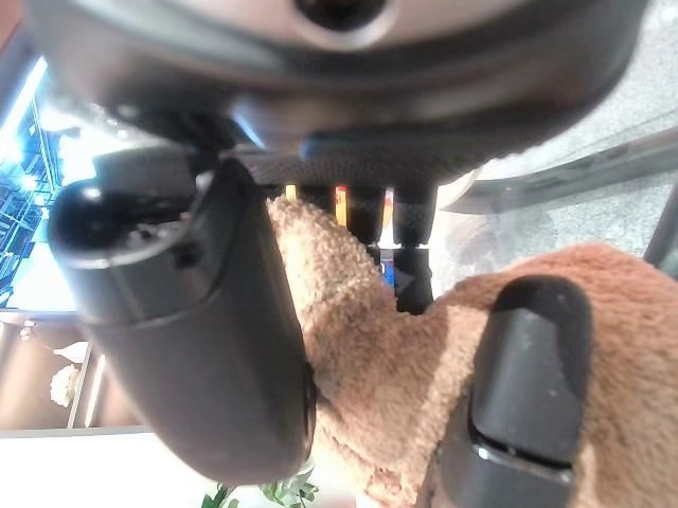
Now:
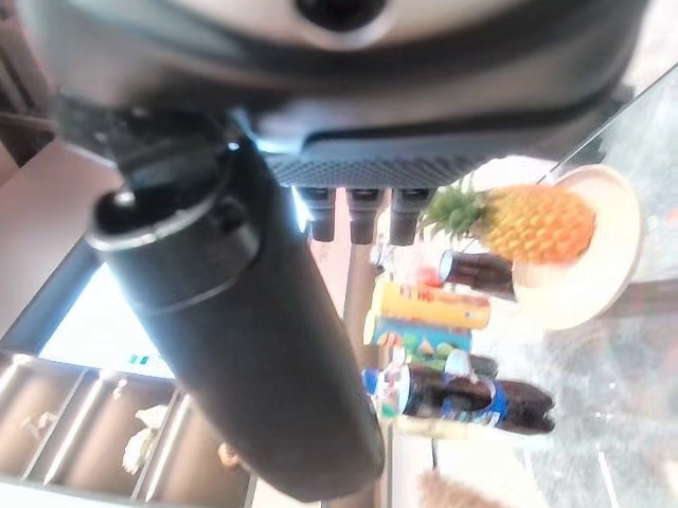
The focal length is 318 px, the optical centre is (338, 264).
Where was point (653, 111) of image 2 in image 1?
out of view
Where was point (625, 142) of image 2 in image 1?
hidden
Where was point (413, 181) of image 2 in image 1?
on the gripper
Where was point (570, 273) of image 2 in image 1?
hidden
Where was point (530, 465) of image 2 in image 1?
hidden
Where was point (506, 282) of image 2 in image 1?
hidden
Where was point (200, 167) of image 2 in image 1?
on the gripper
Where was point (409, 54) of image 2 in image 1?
on the gripper
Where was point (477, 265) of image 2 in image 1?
hidden
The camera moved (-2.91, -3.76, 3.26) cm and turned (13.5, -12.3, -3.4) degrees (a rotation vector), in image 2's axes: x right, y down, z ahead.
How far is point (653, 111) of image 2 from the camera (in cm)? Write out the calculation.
Same point in image 1: out of view, so can't triangulate
Depth by eye ~ 31.5 cm
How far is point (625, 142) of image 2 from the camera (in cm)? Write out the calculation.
Same point in image 1: hidden, so can't triangulate
Depth by eye ~ 34.1 cm
